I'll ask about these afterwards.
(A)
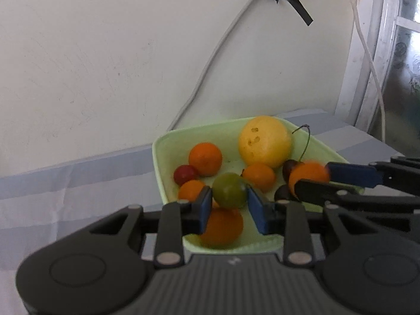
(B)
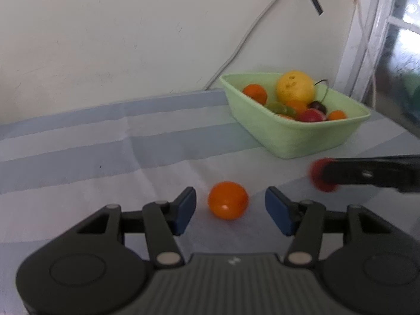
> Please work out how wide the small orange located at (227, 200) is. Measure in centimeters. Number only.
3.0
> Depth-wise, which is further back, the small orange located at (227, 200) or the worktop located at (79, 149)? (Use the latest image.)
worktop
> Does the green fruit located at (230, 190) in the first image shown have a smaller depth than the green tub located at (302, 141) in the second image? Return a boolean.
True
